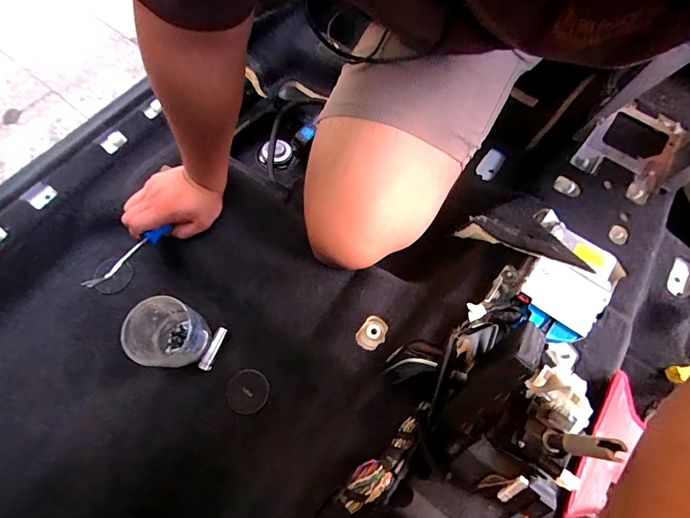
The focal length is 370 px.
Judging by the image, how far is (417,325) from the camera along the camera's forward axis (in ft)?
1.632

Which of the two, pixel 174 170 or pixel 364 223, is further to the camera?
pixel 174 170

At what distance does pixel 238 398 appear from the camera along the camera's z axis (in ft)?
1.759

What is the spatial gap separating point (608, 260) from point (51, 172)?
854 mm

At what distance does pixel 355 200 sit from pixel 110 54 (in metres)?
1.247

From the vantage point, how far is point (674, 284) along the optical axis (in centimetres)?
59.1

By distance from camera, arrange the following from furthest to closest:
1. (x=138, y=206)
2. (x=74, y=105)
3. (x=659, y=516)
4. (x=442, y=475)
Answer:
(x=74, y=105) > (x=138, y=206) > (x=442, y=475) > (x=659, y=516)

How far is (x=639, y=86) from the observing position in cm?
53.3

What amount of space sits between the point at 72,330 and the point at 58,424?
0.451 ft

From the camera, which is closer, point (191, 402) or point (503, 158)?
point (191, 402)

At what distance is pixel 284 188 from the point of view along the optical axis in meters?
0.637

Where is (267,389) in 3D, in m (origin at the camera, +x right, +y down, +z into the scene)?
(-0.112, 0.188, 0.536)

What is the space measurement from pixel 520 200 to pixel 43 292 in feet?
2.521

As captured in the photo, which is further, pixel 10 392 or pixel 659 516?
pixel 10 392

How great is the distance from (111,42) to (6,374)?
1161mm

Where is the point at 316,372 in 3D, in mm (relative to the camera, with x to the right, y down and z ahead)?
(-39, 155, 510)

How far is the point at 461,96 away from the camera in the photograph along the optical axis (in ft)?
1.561

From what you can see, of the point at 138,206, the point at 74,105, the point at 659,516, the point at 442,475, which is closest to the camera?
the point at 659,516

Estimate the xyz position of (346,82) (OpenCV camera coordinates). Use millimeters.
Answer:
(2, -238, 501)

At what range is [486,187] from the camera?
0.631m

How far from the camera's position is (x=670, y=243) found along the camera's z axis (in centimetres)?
60.6

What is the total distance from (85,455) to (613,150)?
37.32 inches

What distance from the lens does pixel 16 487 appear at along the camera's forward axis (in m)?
0.509
